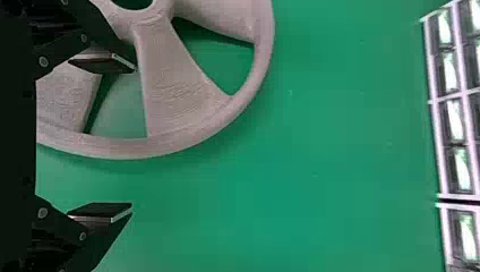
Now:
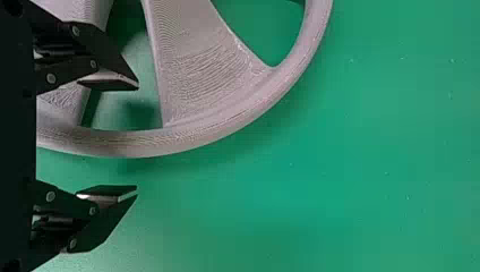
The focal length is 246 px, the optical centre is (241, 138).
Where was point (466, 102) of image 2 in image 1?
[375, 124]
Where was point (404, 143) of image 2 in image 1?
[331, 153]
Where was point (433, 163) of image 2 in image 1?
[352, 169]
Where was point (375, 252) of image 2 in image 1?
[310, 236]
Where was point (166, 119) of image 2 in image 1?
[150, 131]
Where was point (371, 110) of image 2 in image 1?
[306, 128]
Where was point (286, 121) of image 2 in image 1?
[241, 136]
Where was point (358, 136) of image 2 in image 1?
[296, 148]
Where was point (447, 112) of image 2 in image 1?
[362, 131]
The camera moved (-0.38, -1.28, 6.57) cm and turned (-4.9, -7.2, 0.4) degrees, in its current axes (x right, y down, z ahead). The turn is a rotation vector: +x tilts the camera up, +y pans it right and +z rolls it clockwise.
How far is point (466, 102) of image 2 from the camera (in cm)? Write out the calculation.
Same point in image 1: (375, 124)
Lens distortion: small
Corrected for the turn = (375, 124) rotated by (4.9, 7.2, -0.4) degrees = (420, 100)
Disparity in x = 420 − 466 = -46 px
Pixels from centre = 420 − 241 = 179 px
Depth = (focal length × move right − pixels from centre × move ahead) / disparity = (246 × (-0.38) − 179 × 6.57) / (-46) = (-93.48 − 1176.03) / (-46) = -1269.51 / (-46) = 27.6 cm
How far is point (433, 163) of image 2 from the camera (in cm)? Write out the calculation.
Same point in image 1: (352, 169)
Lens distortion: small
Corrected for the turn = (352, 169) rotated by (4.9, 7.2, -0.4) degrees = (391, 148)
Disparity in x = 391 − 433 = -42 px
Pixels from centre = 391 − 241 = 150 px
Depth = (focal length × move right − pixels from centre × move ahead) / disparity = (246 × (-0.38) − 150 × 6.57) / (-42) = (-93.48 − 985.5) / (-42) = -1078.98 / (-42) = 25.7 cm
